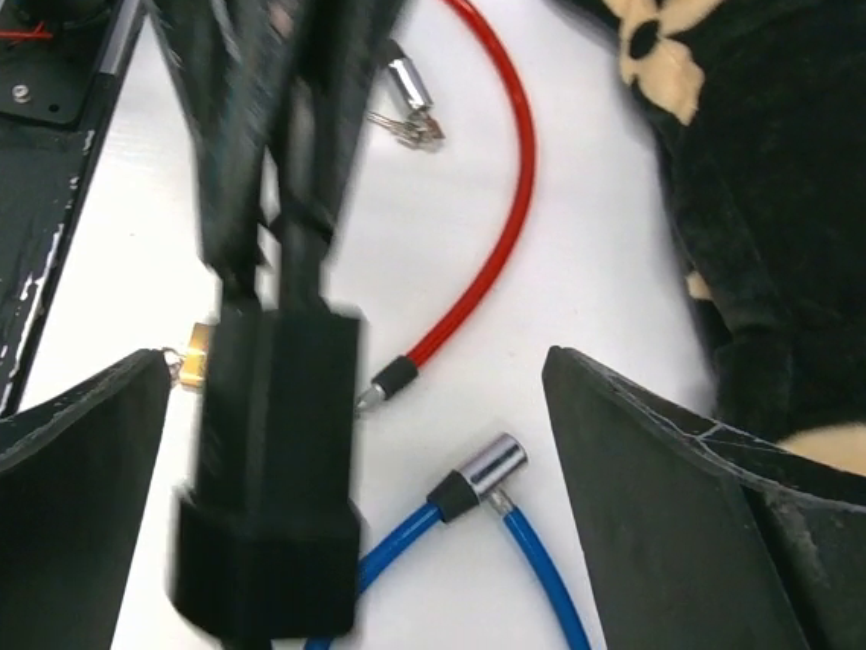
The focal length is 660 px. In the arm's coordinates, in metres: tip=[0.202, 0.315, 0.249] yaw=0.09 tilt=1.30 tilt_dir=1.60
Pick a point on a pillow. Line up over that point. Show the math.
Pillow: at (811, 32)
Where the gripper would land: (271, 484)
Offset right in the picture ≈ 0.295 m
Offset up in the picture ≈ 0.250 m
Picture right, in the arm's axes = (cos(yaw), sin(yaw)) = (cos(0.09), sin(0.09)) = (0.996, 0.090)
Picture up, in the arm's axes = (-sin(yaw), cos(yaw)) = (-0.090, 0.996)
Move = offset right × picture right + offset up × picture up = 0.295 × (0.996, 0.090) + 0.250 × (-0.090, 0.996) = (0.271, 0.276) m
Goal = tip + move = (0.202, 0.315) + (0.271, 0.276) = (0.473, 0.591) m
Distance to move = √(0.271² + 0.276²) = 0.387 m
Lined up to begin with (within 0.02 m)? 0.387 ≥ 0.02, so no
